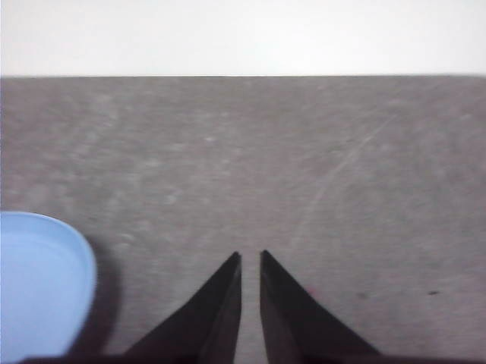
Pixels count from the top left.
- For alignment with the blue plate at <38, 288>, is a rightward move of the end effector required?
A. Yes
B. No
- B
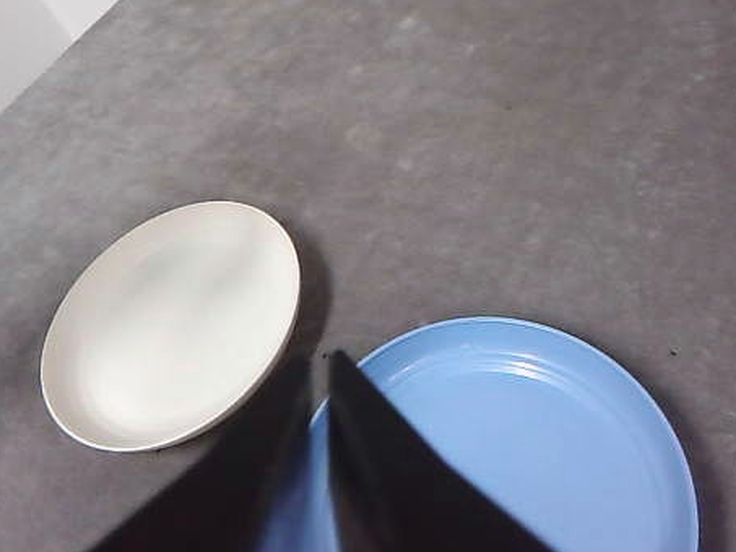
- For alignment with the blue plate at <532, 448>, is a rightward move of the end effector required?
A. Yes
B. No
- A
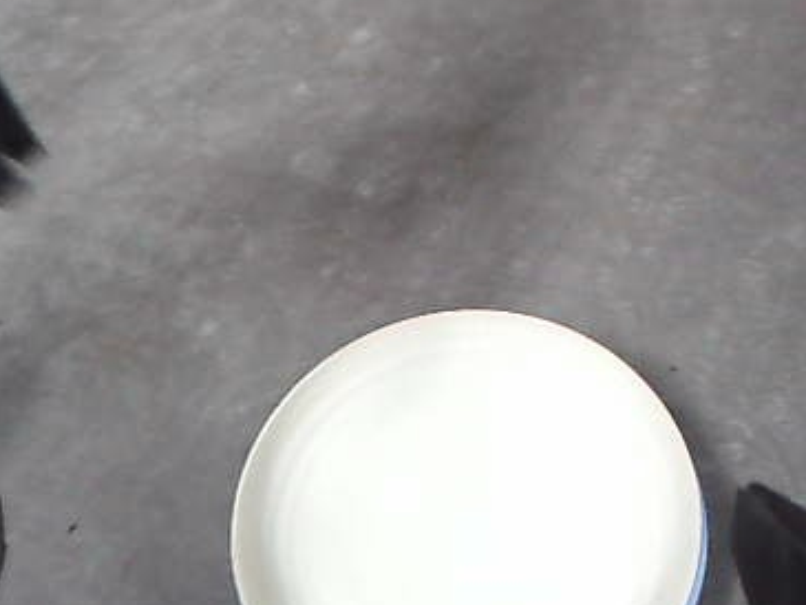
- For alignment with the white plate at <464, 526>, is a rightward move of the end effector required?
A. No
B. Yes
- B
